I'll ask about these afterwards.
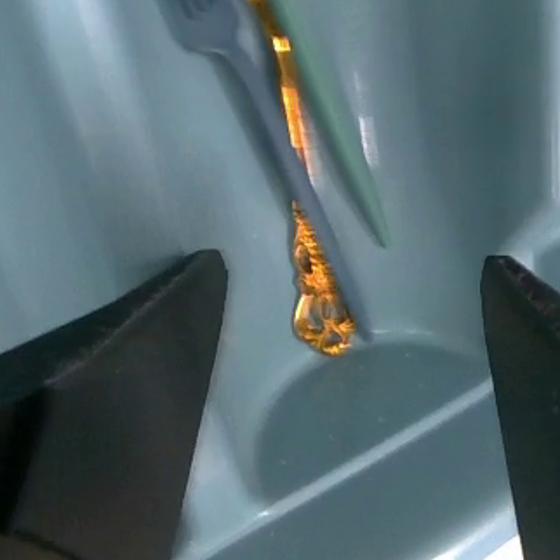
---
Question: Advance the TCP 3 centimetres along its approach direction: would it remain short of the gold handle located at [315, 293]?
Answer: Yes.

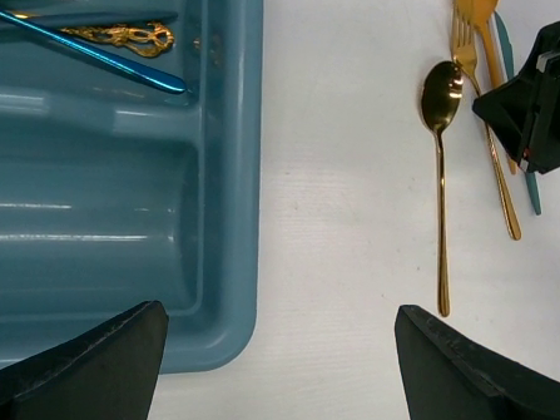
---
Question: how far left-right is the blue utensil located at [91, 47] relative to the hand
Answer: Left by 12.5 centimetres.

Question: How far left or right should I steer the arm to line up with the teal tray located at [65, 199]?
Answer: Left by 14.1 centimetres.

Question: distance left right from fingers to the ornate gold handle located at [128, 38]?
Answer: Left by 10.5 centimetres.

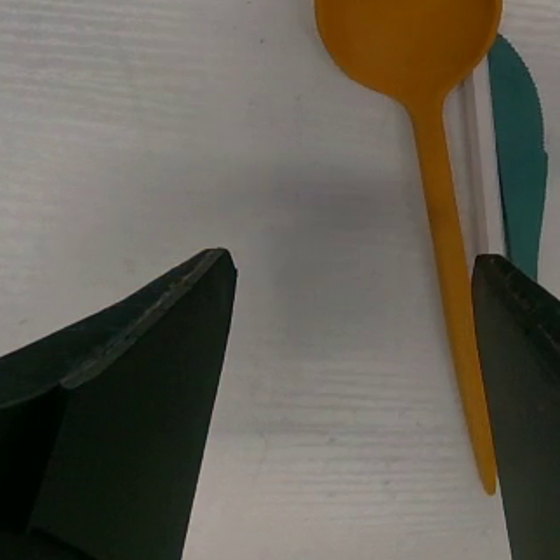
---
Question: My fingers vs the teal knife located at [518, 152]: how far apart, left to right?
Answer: Right by 4.2 centimetres.

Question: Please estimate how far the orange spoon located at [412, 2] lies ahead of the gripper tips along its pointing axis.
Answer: About 4.3 centimetres.

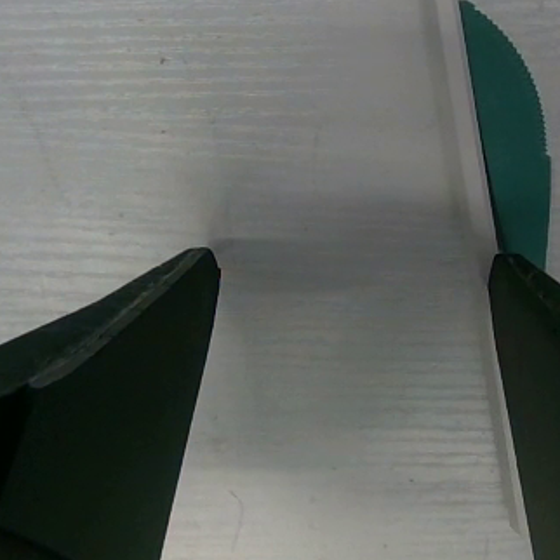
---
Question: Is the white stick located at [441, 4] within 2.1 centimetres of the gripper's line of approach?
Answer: No.

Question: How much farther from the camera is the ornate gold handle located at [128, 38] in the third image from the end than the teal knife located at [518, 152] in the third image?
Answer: 13.7 centimetres.

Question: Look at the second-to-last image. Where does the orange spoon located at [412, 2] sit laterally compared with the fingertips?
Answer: Right by 1.3 centimetres.

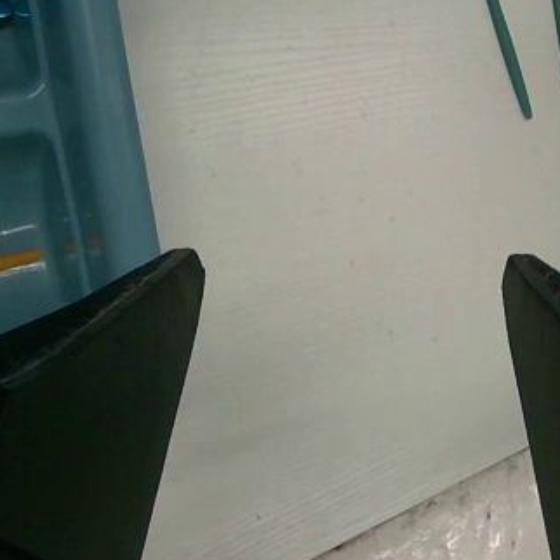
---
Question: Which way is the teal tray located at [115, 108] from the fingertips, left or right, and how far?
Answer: Left by 9.4 centimetres.

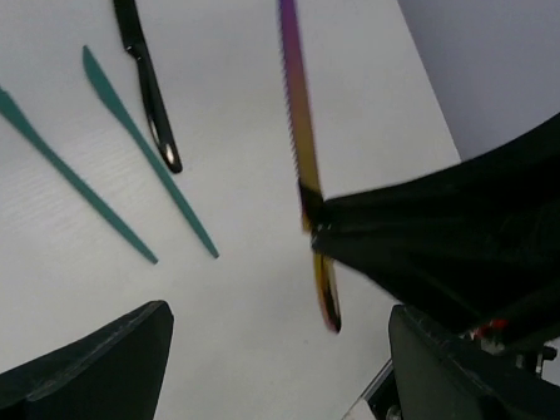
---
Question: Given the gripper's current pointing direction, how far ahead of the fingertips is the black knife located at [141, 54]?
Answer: About 28.2 centimetres.

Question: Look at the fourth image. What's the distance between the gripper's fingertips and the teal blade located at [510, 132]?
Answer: About 4.4 centimetres.

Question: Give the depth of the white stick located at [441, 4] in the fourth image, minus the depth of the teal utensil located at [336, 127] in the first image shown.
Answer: -9.3 centimetres.

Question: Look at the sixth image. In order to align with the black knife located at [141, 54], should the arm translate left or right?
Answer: Left.

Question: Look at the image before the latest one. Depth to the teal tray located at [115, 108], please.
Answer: About 25.7 centimetres.

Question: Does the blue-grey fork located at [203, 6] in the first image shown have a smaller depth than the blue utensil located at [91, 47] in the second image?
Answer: Yes.

